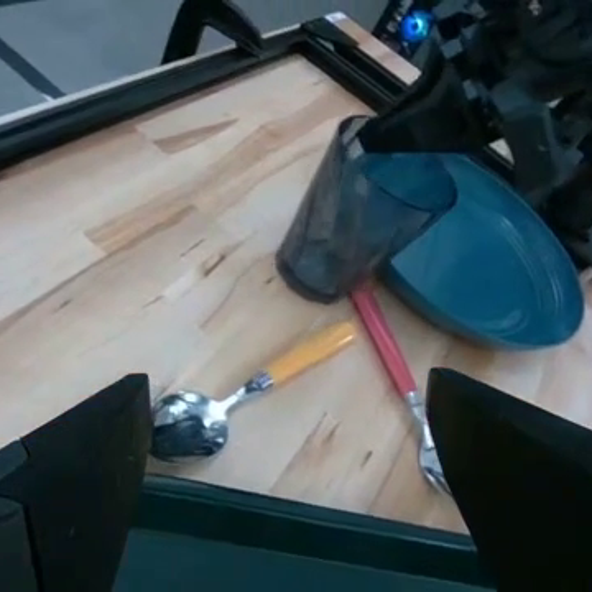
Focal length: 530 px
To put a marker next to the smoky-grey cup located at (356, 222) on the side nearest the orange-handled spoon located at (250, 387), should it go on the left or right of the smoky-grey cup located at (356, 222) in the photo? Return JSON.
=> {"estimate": "left"}
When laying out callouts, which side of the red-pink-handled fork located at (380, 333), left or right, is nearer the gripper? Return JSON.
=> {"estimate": "left"}
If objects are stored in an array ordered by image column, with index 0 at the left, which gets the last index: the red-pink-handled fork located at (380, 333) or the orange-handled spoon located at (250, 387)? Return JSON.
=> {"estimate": "the red-pink-handled fork"}
